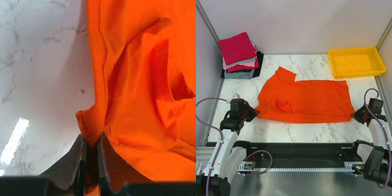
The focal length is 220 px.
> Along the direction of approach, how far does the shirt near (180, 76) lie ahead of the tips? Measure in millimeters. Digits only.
144
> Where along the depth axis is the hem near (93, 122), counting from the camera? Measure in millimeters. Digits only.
129
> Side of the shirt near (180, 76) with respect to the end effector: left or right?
right
